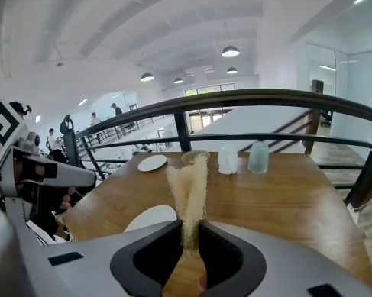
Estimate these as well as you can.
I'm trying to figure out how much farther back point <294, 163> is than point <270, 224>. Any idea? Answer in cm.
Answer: around 16.7 cm
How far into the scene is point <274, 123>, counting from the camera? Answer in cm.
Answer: around 157.8 cm
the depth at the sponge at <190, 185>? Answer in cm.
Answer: around 11.0 cm
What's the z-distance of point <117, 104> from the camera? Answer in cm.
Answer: around 399.9 cm
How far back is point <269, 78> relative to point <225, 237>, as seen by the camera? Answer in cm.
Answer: around 290.6 cm
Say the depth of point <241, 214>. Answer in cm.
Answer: around 24.1 cm
